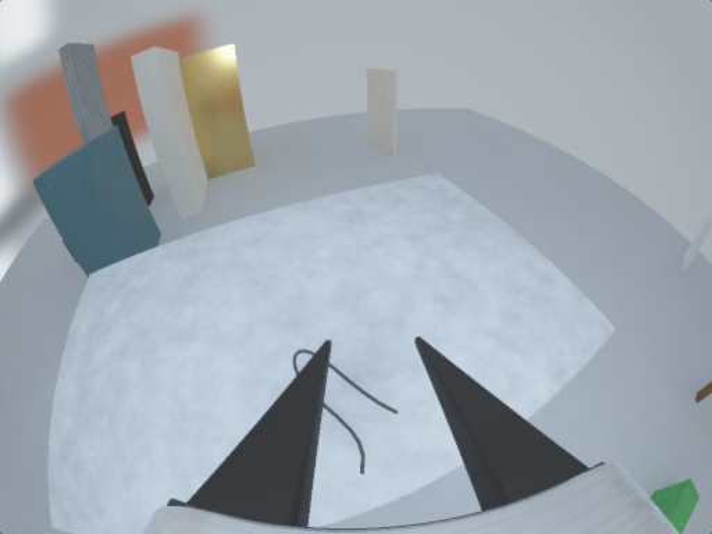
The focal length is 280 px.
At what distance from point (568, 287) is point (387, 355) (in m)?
0.436

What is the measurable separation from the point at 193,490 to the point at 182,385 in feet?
0.569

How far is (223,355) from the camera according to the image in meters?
0.408

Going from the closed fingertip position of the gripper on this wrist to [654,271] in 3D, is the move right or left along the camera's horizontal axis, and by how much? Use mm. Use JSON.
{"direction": "right", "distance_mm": 2474}

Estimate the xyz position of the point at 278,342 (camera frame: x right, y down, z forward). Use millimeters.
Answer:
(-126, 124, 428)

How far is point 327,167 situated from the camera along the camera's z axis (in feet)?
8.166

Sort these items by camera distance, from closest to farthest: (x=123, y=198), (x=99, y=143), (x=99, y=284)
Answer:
1. (x=99, y=284)
2. (x=99, y=143)
3. (x=123, y=198)

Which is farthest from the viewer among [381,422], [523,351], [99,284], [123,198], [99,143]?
[123,198]

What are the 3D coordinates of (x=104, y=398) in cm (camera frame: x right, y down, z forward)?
(-46.5, 24.4, 31.8)

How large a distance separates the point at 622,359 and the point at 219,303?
1.769 meters

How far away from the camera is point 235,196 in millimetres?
2172

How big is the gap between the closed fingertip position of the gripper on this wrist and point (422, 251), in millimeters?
455

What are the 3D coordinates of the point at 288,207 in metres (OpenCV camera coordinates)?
(-0.185, -0.162, 0.732)

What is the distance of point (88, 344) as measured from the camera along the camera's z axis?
15.65 inches

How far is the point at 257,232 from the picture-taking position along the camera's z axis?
65.3cm

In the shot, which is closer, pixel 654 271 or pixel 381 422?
pixel 381 422

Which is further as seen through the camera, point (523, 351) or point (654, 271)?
point (654, 271)

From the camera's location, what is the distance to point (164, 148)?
60.97 inches

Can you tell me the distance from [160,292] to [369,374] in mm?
487

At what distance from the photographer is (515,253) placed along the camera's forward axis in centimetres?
56.7

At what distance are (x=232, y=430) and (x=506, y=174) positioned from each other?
292.8cm

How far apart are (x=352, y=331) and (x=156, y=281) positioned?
19.08 inches

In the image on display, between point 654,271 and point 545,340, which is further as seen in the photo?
point 654,271

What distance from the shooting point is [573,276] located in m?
1.363

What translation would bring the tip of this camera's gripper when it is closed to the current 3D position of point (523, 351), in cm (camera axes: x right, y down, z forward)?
(27.2, 9.9, 23.7)

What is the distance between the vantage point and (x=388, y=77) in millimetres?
2179

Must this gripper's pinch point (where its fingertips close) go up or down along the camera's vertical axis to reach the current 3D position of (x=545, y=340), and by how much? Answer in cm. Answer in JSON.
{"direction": "down", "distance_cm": 8.7}
